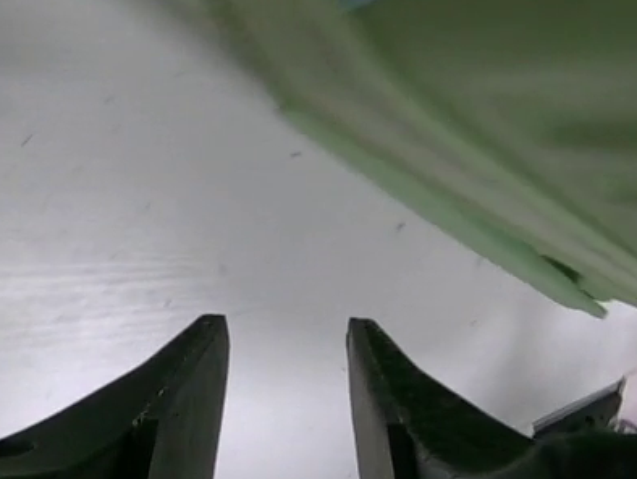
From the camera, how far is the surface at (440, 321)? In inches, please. about 15.4 inches
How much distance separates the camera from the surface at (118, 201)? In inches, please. about 8.6 inches
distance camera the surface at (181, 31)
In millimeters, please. about 217 millimeters
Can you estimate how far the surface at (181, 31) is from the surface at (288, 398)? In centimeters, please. about 18.1 centimeters
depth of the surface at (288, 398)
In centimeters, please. about 31.3 centimeters
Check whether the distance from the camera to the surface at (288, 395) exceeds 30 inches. no
